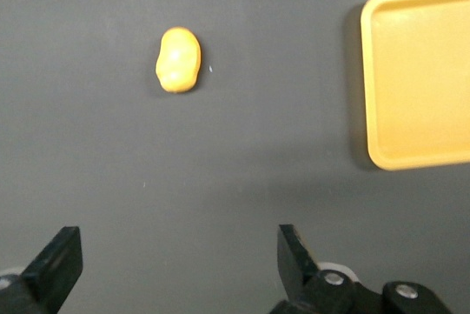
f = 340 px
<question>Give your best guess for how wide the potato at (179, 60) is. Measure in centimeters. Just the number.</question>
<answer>6.4</answer>
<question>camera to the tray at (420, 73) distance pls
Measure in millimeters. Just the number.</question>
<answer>514</answer>
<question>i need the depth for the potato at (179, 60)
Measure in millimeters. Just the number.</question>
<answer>482</answer>
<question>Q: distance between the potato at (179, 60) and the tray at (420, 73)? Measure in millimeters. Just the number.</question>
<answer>371</answer>
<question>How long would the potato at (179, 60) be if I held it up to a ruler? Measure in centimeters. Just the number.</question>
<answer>9.3</answer>
